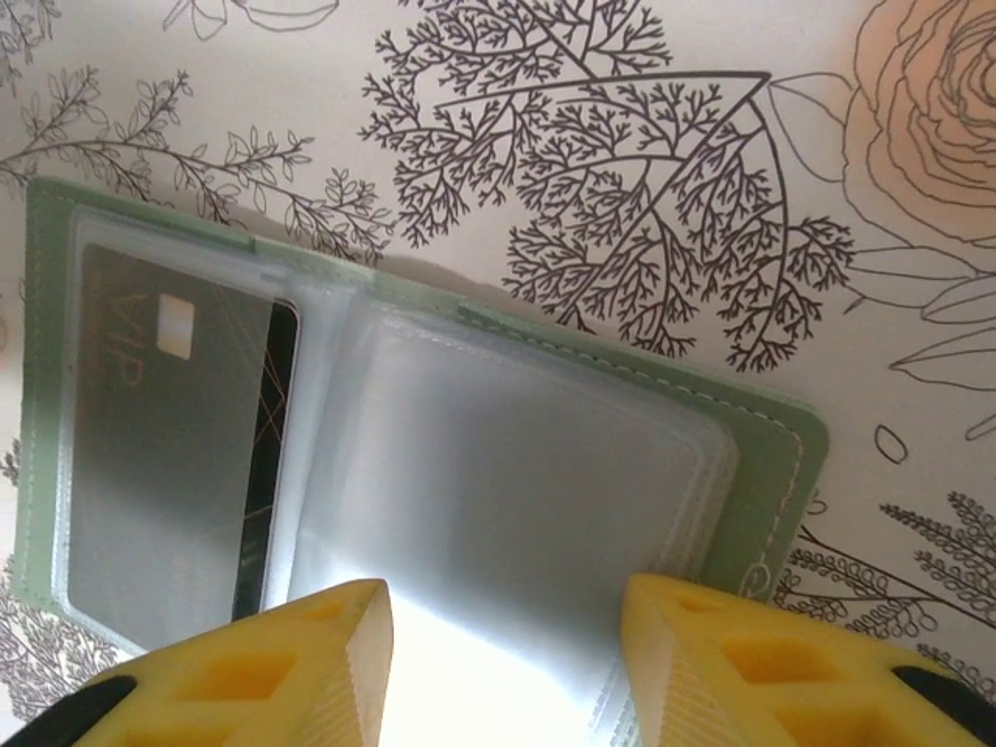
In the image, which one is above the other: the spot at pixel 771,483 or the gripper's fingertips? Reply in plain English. The spot at pixel 771,483 appears above the gripper's fingertips in the image.
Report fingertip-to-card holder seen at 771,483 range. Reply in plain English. The card holder seen at 771,483 lies roughly 43 millimeters from the fingertips.
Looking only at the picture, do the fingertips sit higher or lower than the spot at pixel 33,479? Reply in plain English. The fingertips are lower in the picture.
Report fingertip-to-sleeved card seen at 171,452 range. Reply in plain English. The sleeved card seen at 171,452 lies roughly 83 millimeters from the fingertips.
